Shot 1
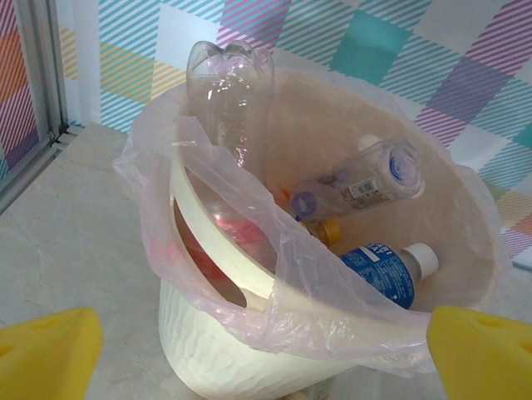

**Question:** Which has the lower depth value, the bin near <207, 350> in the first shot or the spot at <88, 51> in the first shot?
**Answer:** The closer one is the bin near <207, 350> in the first shot.

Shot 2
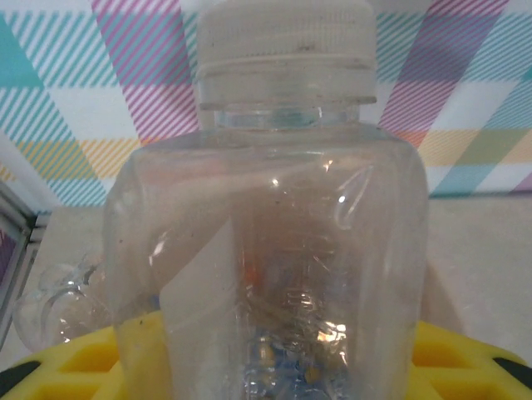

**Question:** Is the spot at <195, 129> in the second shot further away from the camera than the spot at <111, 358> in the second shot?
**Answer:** yes

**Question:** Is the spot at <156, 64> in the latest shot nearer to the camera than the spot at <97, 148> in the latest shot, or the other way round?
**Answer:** It's the spot at <156, 64> in the latest shot.

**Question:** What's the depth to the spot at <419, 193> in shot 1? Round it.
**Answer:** It's 34 centimetres away.

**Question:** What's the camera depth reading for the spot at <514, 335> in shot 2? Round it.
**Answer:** Somewhere near 50 centimetres.

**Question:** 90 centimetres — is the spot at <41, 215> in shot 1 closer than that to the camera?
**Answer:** yes

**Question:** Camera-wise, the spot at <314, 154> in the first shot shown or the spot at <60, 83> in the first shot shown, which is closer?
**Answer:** The spot at <314, 154> in the first shot shown is nearer the lens.

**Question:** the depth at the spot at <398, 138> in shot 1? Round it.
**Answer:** About 35 centimetres from the camera.

